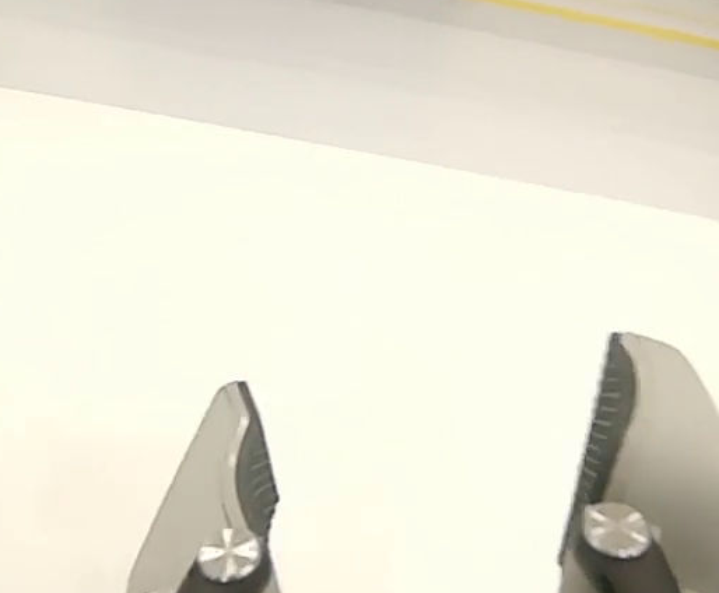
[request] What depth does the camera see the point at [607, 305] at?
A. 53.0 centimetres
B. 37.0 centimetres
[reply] B
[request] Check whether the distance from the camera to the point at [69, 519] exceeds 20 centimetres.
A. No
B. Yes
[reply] B
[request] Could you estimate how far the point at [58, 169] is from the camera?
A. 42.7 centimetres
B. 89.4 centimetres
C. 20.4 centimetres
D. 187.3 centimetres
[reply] A
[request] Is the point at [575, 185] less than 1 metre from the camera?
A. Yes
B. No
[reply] B
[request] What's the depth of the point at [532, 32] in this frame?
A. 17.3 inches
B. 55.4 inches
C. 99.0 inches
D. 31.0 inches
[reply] C
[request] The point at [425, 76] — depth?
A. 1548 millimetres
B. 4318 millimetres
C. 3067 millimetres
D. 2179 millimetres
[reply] D
